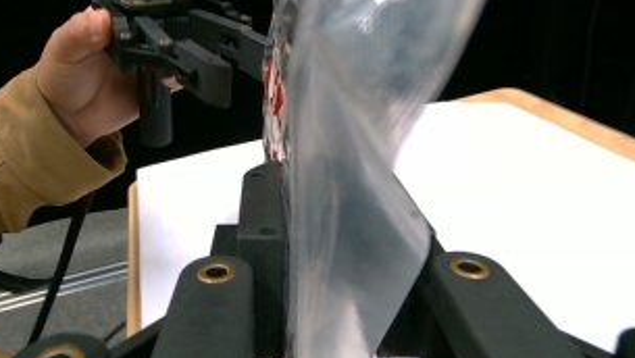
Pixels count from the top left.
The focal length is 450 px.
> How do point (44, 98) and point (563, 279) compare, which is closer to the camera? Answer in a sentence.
Of point (563, 279) and point (44, 98), the one nearer the lens is point (44, 98).
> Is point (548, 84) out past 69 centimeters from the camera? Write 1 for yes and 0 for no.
1
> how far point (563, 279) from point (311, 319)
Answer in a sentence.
distance from point (563, 279) to point (311, 319) is roughly 35.0 centimeters
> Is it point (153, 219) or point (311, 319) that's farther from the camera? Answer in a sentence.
From the camera's viewpoint, the farther of point (153, 219) and point (311, 319) is point (153, 219).
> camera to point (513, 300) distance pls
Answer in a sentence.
Point (513, 300) has a depth from the camera of 6.8 centimeters.
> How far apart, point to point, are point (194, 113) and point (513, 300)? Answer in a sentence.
Measured in 3D, the distance from point (194, 113) to point (513, 300) is 115.1 centimeters.
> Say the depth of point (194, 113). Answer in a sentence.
The camera's distance to point (194, 113) comes out to 114.9 centimeters.
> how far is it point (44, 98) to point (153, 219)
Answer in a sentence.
From point (44, 98) to point (153, 219) it is 19.7 centimeters.
